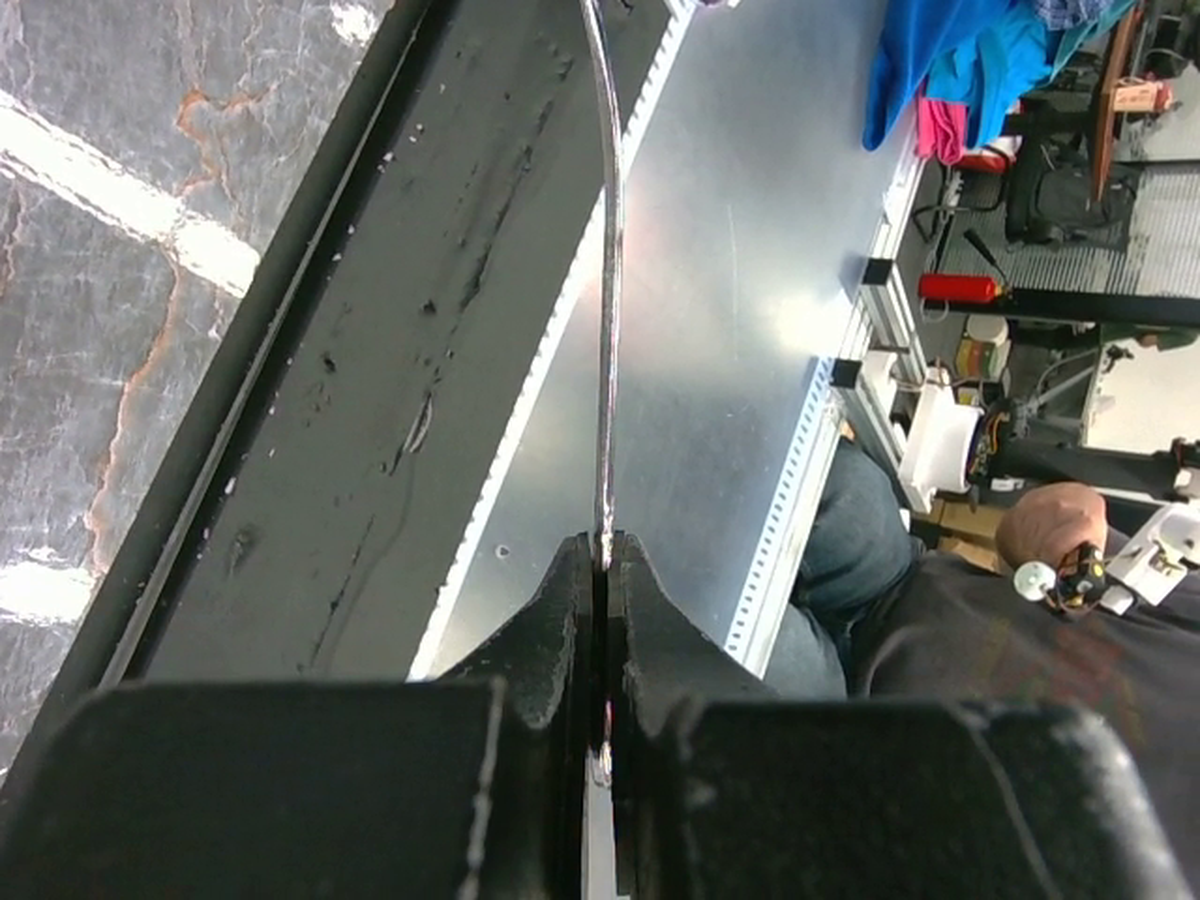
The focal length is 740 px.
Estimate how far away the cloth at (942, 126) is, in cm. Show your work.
Real span: about 6.8 cm
Endpoints: (942, 102), (942, 162)
Span in pixels = 162 - 102 = 60 px
Depth = focal length * real span / span in pixels = 740 * 6.8 / 60 = 83.9 cm
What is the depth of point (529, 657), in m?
0.084
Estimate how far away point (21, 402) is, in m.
0.200
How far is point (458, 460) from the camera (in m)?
0.333
